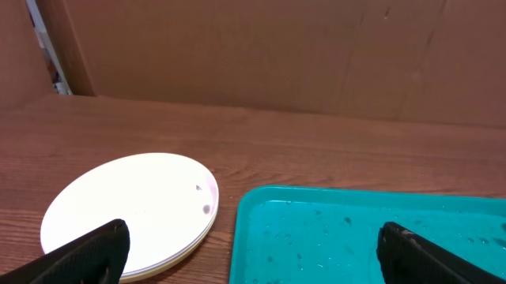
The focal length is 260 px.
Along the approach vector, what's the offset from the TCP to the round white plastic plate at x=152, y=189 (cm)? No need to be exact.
about 21 centimeters
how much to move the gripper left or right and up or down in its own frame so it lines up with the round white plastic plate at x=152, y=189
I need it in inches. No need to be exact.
left by 5 inches, down by 5 inches
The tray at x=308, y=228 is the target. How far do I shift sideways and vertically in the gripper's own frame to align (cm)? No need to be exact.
right by 7 centimeters, down by 15 centimeters
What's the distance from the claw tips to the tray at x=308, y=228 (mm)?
about 231 millimeters
